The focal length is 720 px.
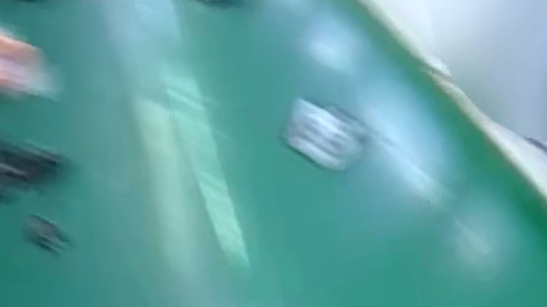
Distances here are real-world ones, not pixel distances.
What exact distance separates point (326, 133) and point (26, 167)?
347 mm

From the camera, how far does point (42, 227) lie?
0.68 metres

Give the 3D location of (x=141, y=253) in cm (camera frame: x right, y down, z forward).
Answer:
(-13.1, 9.9, 70.0)

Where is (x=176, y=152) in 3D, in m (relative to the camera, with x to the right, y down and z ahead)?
(-0.110, -0.001, 0.800)

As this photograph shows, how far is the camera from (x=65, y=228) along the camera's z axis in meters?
0.69

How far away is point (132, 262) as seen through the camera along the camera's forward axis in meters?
0.69

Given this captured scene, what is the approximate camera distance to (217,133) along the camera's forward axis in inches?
35.01

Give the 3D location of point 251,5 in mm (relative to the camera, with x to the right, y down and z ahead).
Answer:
(-40, -248, 1223)

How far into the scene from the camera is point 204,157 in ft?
2.74

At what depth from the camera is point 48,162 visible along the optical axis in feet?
2.47

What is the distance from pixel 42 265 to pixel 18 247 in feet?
0.10

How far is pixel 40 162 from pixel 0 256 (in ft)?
0.44

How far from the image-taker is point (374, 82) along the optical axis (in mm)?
2174

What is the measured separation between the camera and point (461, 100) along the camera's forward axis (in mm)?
1020

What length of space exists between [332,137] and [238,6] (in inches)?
18.15

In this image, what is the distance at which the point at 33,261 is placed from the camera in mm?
651

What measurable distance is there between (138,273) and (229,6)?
680 millimetres

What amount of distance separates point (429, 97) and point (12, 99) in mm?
589
